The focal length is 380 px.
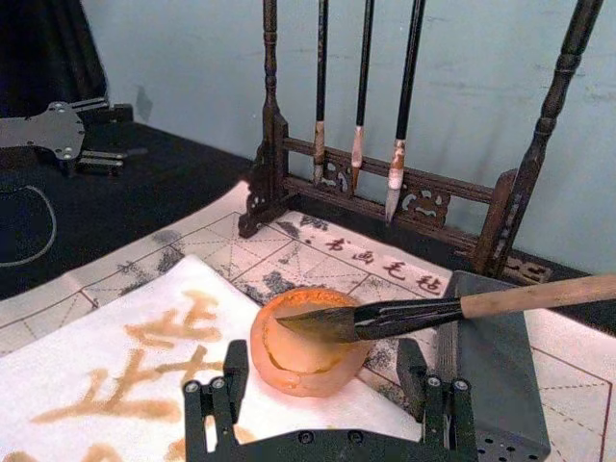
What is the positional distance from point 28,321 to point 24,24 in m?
0.739

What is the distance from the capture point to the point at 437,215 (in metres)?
0.340

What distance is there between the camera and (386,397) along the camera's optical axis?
0.266 meters

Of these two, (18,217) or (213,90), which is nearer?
(18,217)

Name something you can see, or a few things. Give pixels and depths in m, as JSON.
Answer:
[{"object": "grey block", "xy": [486, 372], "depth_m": 0.210}]

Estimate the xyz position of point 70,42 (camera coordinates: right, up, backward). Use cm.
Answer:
(-50.3, 40.4, -80.3)

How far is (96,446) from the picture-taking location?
24.0 centimetres

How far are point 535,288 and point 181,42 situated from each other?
65.9cm

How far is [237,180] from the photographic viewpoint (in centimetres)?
57.9

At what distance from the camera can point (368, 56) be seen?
0.308 meters

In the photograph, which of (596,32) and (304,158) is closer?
(596,32)

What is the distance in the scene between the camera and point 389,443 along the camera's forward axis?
0.330ft

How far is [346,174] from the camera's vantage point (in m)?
0.381

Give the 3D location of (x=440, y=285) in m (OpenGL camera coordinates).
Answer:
(0.130, -0.052, -0.366)

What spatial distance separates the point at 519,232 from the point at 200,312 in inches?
13.76

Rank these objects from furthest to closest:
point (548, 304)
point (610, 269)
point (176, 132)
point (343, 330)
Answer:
point (176, 132) > point (610, 269) > point (343, 330) > point (548, 304)

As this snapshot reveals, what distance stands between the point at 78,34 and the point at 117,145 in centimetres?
29.6

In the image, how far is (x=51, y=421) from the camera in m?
0.253
